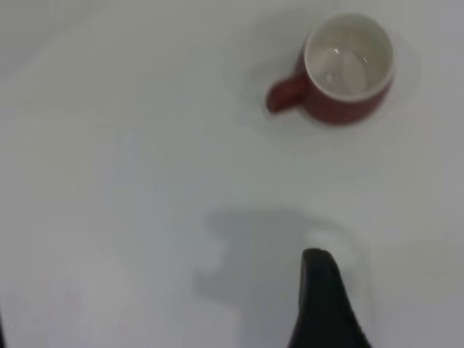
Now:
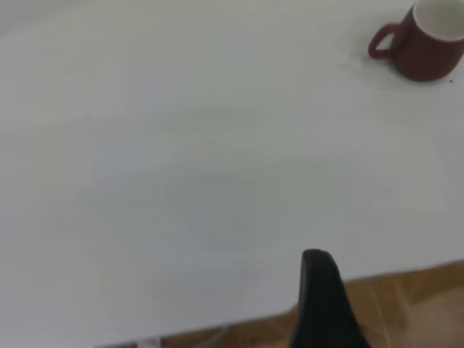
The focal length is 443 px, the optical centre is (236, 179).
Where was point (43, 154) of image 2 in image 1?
[106, 260]
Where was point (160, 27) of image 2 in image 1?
[218, 71]
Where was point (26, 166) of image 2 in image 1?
[89, 276]
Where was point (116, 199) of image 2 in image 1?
[196, 314]
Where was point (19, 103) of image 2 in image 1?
[66, 194]
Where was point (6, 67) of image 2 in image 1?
[41, 146]
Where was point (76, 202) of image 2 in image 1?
[152, 319]
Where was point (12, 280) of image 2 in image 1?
out of view
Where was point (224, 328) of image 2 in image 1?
out of view
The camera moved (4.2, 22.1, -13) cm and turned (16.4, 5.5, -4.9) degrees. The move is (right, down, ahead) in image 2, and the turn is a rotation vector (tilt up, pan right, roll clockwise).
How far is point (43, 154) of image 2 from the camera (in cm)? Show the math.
In image 1: (106, 260)
Lens distortion: small
With the camera's turn undone = (106, 260) rotated by (-16.4, -5.5, 4.9) degrees = (29, 393)
Disparity in y = 393 − 154 = 239 px
Pixels from centre = 393 − 179 = 214 px
Depth = (focal length × move down − pixels from centre × move ahead) / disparity = (443 × 22.1 − 214 × (-13)) / 239 = (9790.3 − (-2782)) / 239 = 12572.3 / 239 = 52.6 cm
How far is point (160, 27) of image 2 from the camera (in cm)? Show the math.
In image 1: (218, 71)
Lens distortion: small
With the camera's turn undone = (218, 71) rotated by (-16.4, -5.5, 4.9) degrees = (180, 197)
Disparity in y = 197 − 27 = 170 px
Pixels from centre = 197 − 179 = 18 px
Depth = (focal length × move down − pixels from centre × move ahead) / disparity = (443 × 22.1 − 18 × (-13)) / 170 = (9790.3 − (-234)) / 170 = 10024.3 / 170 = 59.0 cm
